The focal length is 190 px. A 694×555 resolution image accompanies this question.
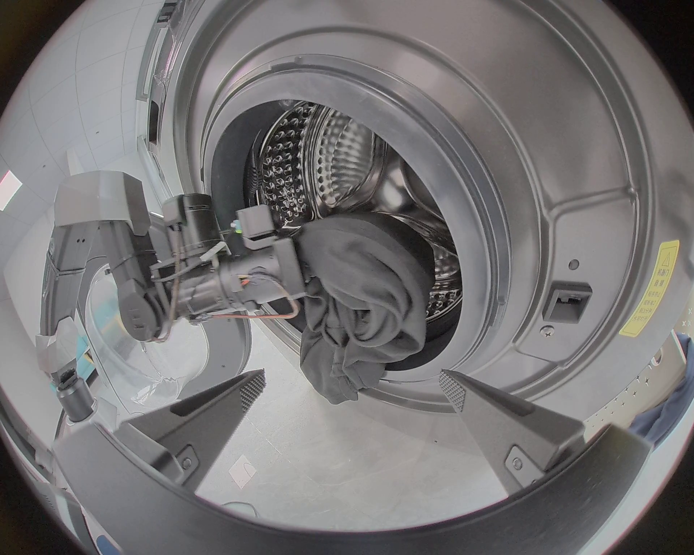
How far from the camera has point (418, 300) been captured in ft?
0.44

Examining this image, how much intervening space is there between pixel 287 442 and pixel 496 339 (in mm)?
614

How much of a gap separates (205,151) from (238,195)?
0.09 metres

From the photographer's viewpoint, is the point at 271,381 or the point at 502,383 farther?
the point at 271,381

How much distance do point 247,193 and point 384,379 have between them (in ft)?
0.99

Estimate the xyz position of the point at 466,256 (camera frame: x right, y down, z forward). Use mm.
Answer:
(52, -9, 74)

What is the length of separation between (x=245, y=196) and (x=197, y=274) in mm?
144

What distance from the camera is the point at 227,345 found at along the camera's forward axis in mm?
314

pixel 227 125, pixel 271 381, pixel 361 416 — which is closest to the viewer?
pixel 227 125

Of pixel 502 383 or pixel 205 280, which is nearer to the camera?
pixel 502 383

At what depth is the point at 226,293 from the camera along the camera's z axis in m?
0.15

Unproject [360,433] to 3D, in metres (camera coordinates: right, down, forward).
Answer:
(0.035, 0.411, 0.400)

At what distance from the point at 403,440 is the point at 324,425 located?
0.22 meters

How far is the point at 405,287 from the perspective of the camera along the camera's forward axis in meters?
0.13

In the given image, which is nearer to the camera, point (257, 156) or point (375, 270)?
point (375, 270)

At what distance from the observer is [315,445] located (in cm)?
39.8

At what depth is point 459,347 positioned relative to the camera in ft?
0.36

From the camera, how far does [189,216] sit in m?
0.13

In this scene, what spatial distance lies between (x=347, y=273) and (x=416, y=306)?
0.189ft

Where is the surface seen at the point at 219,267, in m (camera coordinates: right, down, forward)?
(-0.112, -0.008, 0.146)

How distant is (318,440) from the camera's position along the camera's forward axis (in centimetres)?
40.9

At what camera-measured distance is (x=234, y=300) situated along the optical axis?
154mm

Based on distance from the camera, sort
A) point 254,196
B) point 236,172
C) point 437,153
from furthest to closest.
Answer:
point 254,196 → point 236,172 → point 437,153
